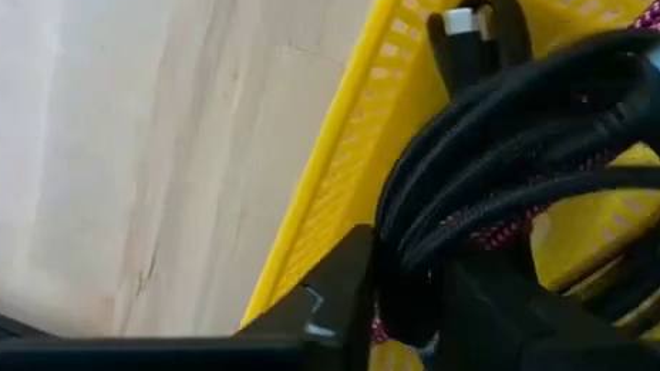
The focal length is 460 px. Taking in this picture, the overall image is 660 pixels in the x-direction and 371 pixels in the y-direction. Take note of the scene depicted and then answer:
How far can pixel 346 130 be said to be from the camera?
0.129 metres

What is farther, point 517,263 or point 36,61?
point 36,61

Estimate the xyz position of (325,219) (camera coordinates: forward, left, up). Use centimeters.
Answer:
(15.1, 0.1, -1.1)

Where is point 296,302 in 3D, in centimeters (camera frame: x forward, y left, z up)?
(7.0, 0.5, -1.7)

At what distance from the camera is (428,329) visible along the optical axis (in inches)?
3.68

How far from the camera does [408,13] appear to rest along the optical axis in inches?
4.85

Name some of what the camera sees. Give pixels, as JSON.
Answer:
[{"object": "coiled black cable", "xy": [551, 179]}]

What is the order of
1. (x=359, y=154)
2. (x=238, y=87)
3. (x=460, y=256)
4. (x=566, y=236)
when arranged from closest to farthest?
1. (x=460, y=256)
2. (x=359, y=154)
3. (x=566, y=236)
4. (x=238, y=87)

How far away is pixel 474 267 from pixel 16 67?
0.216 meters

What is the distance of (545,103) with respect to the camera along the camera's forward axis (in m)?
0.090

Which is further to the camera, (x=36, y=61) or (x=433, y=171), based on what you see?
(x=36, y=61)

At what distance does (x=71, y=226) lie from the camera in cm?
22.5

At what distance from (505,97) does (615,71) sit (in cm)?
2.2

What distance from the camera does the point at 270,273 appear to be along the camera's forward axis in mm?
143

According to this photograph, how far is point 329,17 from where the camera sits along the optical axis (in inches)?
6.85

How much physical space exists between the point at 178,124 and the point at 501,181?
150mm

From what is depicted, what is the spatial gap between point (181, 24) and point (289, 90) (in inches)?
1.99

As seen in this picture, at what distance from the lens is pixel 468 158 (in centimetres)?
9.1
